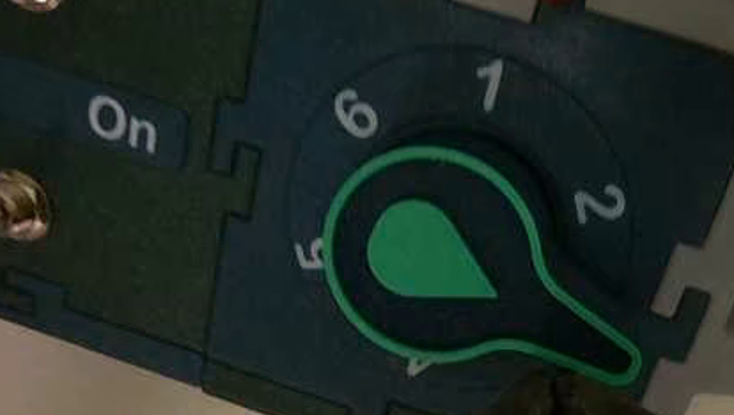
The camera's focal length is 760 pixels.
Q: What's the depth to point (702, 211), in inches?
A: 5.5
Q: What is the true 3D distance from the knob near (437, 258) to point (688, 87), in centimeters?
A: 5.7
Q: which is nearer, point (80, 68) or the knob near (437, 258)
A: knob near (437, 258)
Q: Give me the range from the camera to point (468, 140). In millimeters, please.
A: 148
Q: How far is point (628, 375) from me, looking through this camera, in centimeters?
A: 14.8
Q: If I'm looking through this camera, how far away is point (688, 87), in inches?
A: 5.3
